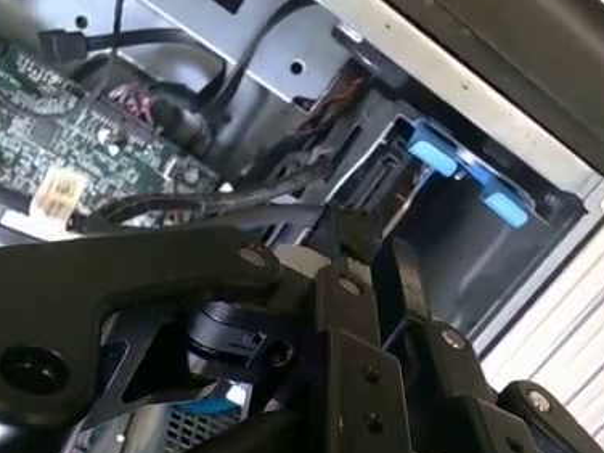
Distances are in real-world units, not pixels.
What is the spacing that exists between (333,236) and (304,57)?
0.127m

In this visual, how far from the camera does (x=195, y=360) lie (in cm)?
10.5

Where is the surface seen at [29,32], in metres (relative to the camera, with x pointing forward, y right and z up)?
(0.324, -0.132, 0.093)

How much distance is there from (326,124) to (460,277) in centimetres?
8.2

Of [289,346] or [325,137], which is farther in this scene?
[325,137]

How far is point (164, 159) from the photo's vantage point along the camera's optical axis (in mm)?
338

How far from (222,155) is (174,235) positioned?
0.247 metres

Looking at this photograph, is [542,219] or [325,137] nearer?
[542,219]

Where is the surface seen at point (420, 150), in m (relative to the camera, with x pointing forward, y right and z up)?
(0.198, 0.037, 0.024)

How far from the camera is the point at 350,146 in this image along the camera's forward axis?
0.230 meters

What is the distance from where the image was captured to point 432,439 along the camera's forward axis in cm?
9.9

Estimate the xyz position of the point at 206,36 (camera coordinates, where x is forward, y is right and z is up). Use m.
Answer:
(0.242, -0.035, 0.070)

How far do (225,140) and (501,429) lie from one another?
27.5 centimetres

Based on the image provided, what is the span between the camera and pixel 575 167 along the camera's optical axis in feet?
0.632

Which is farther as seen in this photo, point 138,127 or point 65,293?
point 138,127

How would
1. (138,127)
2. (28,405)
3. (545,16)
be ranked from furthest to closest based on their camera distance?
(138,127) > (545,16) > (28,405)

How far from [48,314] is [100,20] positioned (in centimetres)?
27.8

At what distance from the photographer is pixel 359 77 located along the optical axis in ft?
0.823

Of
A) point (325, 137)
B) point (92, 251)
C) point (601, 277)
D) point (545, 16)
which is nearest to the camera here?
point (92, 251)

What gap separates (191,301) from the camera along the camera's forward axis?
97mm

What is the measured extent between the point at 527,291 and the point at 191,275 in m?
0.148

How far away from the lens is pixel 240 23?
241 millimetres

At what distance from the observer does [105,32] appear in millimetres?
325
